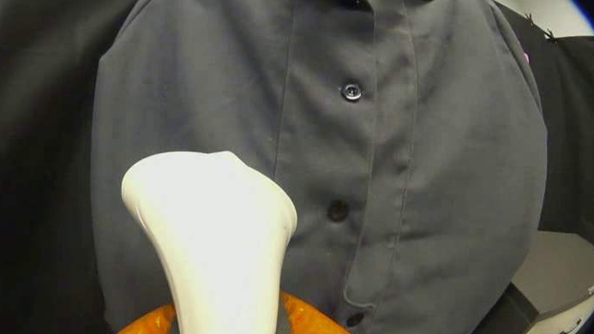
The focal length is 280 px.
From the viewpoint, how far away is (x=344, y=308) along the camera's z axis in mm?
211

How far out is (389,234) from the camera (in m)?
0.216

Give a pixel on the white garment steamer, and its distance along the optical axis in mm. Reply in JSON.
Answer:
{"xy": [213, 250], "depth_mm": 107}

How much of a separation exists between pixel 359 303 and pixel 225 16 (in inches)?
12.17

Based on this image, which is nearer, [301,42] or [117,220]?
[117,220]

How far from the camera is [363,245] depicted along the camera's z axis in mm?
214

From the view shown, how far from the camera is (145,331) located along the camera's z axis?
8.1 cm

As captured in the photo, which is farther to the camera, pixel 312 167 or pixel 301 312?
pixel 312 167

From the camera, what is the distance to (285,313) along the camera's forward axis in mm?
108

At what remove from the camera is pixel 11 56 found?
1.162 feet

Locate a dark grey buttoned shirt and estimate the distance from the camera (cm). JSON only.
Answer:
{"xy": [411, 147], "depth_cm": 21.5}

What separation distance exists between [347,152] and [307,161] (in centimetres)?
3.1

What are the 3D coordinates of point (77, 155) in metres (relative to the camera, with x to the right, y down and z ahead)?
(-0.617, -0.050, 0.624)

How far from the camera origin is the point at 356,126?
0.208 meters

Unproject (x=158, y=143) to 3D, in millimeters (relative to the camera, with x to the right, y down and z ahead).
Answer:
(-103, -22, 192)

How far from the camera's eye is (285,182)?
0.672 feet

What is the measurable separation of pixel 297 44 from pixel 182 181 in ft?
0.529

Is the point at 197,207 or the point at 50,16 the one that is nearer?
the point at 197,207

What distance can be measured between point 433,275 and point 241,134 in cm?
22.4
